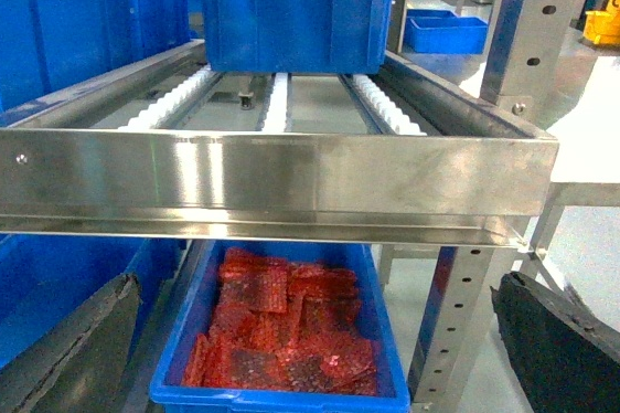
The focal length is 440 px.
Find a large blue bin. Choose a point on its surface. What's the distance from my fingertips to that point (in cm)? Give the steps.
Where the fingertips would meet: pixel (314, 285), depth ≈ 10.1 cm
Large blue bin: pixel (270, 23), depth ≈ 79.0 cm
Forward = object depth - fingertip depth = 79.0 - 10.1 = 68.9 cm
Right of the fingertips ≈ -1.7 cm
Down from the fingertips ≈ -31.1 cm
Distance = sqrt(forward^2 + right^2 + down^2) = sqrt(68.9^2 + (-1.7)^2 + (-31.1)^2) = 75.6 cm
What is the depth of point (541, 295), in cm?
9.1
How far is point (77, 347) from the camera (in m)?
0.074
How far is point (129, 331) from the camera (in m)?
0.094
